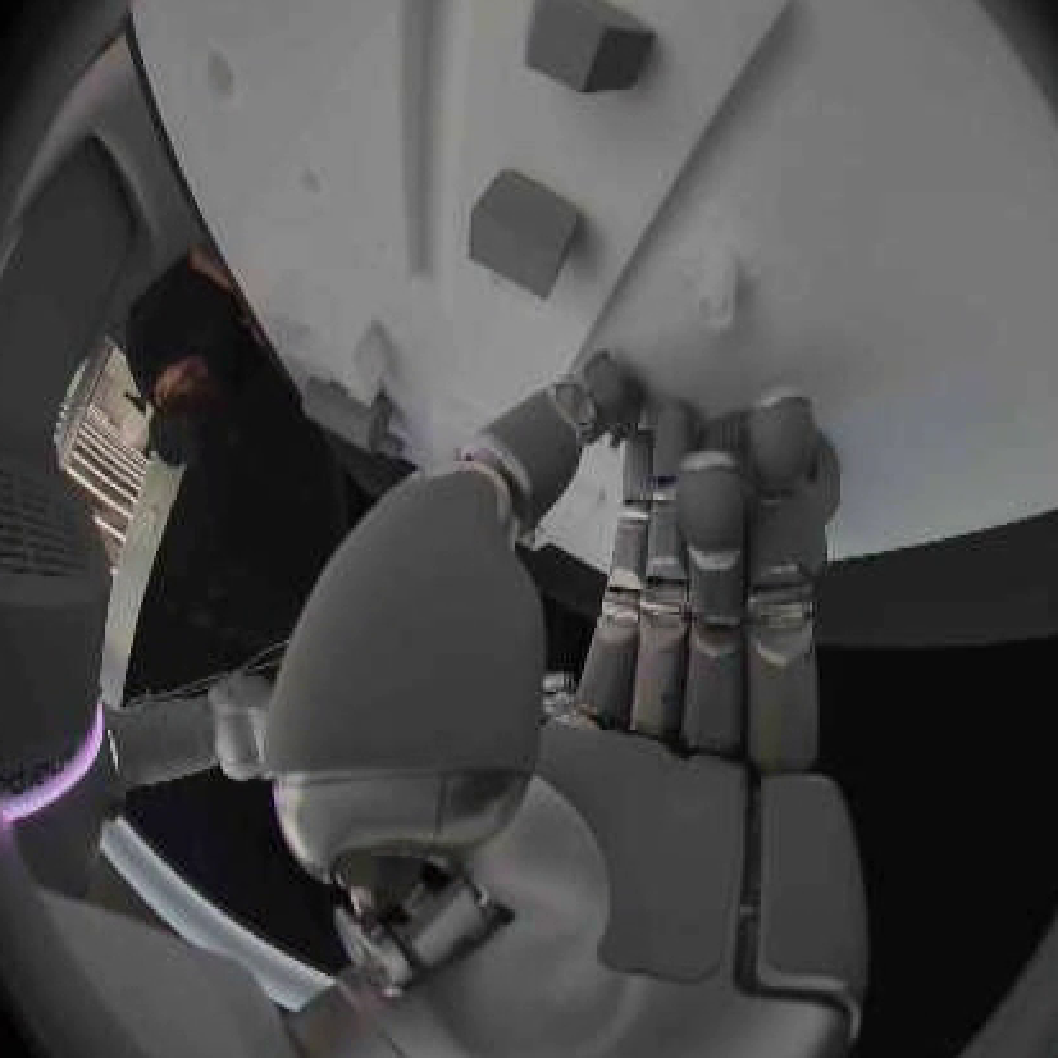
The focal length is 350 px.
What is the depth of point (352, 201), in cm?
8.5
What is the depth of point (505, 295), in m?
0.103
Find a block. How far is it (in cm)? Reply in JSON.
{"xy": [523, 231], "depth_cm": 6.3}
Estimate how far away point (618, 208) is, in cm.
6.6
